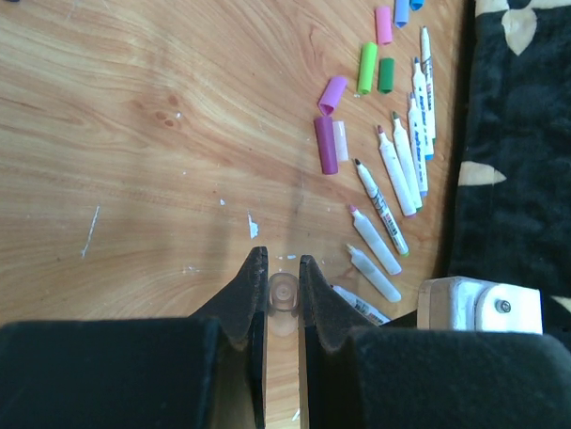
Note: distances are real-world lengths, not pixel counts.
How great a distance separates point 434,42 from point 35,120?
0.446 m

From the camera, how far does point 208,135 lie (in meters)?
0.196

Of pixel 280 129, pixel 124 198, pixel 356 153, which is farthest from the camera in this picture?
pixel 356 153

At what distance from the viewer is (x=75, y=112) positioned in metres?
0.147

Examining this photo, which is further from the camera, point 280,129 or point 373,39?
point 373,39

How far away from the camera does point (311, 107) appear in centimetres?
26.3

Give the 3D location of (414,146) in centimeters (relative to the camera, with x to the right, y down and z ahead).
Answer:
(13.8, -7.3, 39.2)

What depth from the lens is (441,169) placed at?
47.5 centimetres

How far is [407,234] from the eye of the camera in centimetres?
39.5

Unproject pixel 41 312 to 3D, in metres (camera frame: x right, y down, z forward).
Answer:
(-0.094, 0.038, 0.140)

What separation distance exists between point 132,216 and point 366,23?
266mm

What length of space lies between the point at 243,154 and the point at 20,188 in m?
0.113

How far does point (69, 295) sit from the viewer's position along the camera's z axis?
147mm

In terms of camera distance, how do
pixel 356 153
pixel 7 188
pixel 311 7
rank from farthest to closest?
1. pixel 356 153
2. pixel 311 7
3. pixel 7 188

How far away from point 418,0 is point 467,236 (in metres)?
0.272

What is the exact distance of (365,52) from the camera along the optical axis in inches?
12.10

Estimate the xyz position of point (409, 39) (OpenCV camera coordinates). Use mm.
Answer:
(133, -186, 388)

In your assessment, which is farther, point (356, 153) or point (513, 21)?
point (513, 21)

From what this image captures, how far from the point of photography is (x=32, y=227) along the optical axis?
13.7cm

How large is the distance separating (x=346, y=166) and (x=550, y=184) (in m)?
0.277

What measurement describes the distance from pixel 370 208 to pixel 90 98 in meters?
0.244

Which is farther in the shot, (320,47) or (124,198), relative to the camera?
(320,47)

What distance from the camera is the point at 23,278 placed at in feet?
0.443
